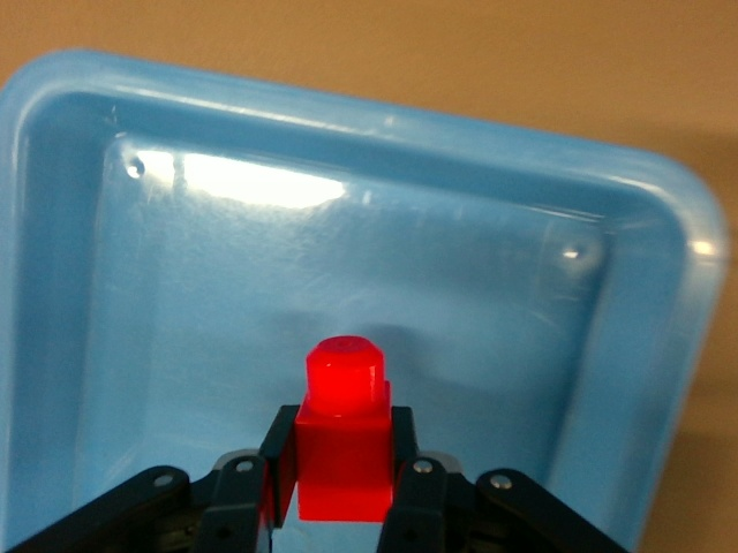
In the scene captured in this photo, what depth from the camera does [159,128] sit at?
17.6 cm

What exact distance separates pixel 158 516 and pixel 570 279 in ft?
0.543

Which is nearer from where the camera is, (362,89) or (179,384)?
(362,89)

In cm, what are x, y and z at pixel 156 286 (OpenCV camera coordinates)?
(-9.5, 0.2, 19.6)

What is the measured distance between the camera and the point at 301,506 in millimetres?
145

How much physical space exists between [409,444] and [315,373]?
0.037 meters

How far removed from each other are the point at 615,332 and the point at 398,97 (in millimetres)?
128

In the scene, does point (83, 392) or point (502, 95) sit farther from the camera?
point (83, 392)

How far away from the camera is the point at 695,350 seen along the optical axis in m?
0.154

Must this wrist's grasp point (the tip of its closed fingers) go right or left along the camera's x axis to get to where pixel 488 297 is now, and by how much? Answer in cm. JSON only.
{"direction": "right", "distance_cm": 5.9}

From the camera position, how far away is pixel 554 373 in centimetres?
19.3

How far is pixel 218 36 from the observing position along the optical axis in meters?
0.180

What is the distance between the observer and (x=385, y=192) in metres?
0.185

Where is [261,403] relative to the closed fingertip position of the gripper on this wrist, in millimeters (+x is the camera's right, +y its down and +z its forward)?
(-40, -7, 38)

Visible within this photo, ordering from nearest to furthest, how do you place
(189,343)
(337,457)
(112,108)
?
1. (337,457)
2. (112,108)
3. (189,343)

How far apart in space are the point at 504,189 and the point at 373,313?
74 mm

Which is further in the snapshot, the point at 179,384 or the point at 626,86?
the point at 179,384

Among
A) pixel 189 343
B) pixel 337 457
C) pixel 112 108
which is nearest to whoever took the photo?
pixel 337 457

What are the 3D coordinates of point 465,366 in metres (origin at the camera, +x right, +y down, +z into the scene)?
(0.040, 0.037, 0.195)

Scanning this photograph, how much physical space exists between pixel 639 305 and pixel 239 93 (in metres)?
0.165

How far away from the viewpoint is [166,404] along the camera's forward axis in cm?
20.5

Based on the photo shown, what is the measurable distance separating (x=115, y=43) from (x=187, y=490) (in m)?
0.177

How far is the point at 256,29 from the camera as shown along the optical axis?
0.586 ft

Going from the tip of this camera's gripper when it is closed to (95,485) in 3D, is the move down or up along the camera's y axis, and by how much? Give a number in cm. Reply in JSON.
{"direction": "down", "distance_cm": 3.6}

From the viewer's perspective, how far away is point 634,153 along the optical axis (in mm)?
149

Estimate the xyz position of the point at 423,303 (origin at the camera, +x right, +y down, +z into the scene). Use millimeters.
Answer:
(22, 9, 191)

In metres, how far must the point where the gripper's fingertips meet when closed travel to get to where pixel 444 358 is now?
0.059
